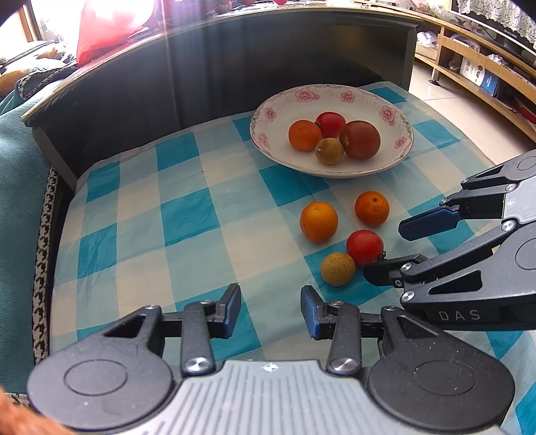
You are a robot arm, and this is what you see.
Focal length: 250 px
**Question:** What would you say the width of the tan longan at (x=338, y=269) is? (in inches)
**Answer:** 1.0in or so.

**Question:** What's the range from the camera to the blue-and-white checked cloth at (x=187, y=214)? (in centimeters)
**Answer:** Close to 23.5cm.

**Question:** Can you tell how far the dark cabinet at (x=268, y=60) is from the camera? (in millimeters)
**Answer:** About 278mm from the camera.

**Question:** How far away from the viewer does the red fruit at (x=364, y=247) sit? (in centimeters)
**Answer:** It's about 17.5cm away.

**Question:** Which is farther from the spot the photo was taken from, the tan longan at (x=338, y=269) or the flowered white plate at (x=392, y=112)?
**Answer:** The flowered white plate lies farther out.

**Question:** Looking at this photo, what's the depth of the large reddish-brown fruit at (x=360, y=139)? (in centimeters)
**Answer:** Roughly 21.8cm.

